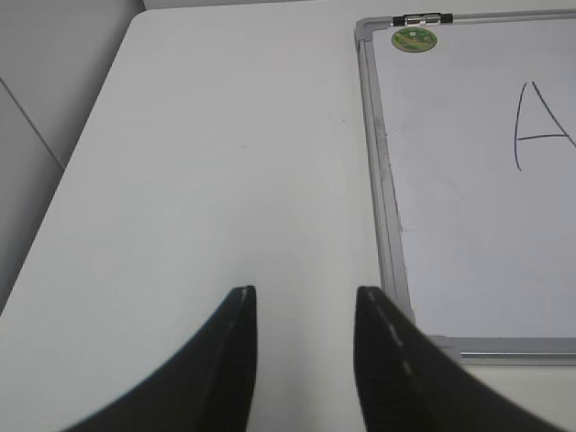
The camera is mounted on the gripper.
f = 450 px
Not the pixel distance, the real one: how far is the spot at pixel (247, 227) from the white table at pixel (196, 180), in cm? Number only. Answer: 8.3
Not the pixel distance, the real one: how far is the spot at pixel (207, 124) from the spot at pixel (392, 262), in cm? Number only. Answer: 26.0
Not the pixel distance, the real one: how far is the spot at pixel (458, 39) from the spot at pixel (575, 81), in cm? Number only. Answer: 13.9
